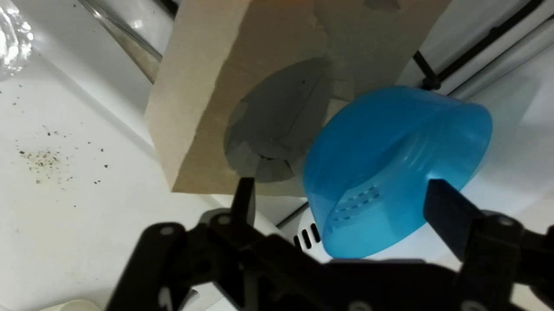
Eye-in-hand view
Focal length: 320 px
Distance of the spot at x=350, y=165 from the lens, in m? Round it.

0.16

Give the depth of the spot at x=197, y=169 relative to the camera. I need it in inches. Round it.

6

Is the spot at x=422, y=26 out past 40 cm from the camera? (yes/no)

no

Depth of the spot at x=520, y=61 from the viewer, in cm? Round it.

26

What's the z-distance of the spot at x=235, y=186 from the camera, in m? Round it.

0.18

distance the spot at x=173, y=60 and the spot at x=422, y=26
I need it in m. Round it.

0.13

